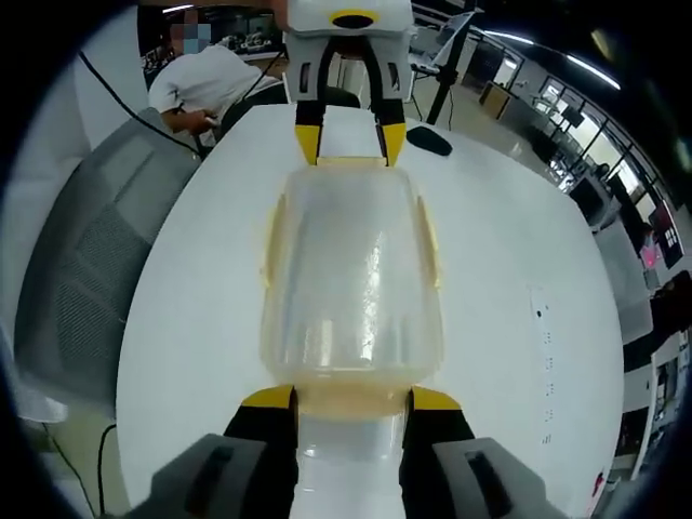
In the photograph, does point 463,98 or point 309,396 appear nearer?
point 309,396

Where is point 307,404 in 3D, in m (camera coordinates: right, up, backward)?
(-0.021, -0.068, -0.106)

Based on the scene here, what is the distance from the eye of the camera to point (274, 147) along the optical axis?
0.35m

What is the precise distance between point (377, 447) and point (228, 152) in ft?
1.61

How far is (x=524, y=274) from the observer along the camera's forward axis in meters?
0.29

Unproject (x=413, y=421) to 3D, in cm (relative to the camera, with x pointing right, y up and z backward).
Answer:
(2.6, -5.6, -7.3)

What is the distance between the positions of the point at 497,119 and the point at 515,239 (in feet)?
13.78

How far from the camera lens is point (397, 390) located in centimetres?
10.4

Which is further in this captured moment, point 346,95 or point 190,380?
point 346,95

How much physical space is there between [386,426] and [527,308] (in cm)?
26.3

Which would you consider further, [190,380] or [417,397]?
[190,380]

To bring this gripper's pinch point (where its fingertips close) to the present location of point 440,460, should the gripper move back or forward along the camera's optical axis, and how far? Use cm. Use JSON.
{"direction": "back", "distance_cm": 8.2}

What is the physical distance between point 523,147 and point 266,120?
3.97 metres

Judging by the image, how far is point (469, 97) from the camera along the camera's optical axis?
294.2cm

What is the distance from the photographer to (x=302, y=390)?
10.5 centimetres

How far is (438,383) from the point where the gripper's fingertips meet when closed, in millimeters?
131

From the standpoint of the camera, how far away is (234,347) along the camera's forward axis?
0.661ft

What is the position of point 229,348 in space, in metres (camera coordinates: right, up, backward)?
(-0.118, -0.073, -0.200)

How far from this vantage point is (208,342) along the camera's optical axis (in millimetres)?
199

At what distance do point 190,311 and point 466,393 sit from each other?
0.32 meters

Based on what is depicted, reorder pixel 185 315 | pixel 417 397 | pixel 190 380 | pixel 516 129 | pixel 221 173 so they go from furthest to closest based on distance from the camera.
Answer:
pixel 516 129
pixel 221 173
pixel 185 315
pixel 190 380
pixel 417 397

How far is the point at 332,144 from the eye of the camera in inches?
14.39

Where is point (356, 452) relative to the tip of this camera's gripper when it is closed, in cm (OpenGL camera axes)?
(-0.3, -11.3, -4.3)

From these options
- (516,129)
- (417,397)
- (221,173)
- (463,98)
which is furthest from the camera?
(463,98)

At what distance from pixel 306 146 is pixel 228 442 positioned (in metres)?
0.20

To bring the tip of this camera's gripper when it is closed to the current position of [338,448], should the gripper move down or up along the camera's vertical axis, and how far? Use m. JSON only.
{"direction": "down", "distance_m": 0.107}

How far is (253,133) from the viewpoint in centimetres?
36.8
